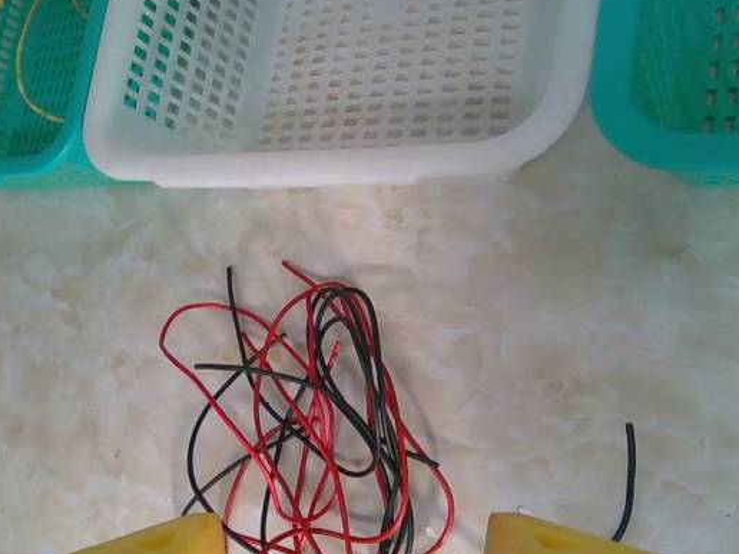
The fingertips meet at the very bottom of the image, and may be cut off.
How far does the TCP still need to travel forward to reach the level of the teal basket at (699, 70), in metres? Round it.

Approximately 0.25 m.

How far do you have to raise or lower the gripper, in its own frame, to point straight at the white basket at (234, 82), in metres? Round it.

Around 0.06 m up, I think.

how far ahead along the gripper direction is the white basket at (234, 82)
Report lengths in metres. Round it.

It's 0.35 m.

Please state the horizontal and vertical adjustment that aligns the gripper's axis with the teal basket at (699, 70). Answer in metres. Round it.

The gripper should go 0.18 m right and 0.07 m up.

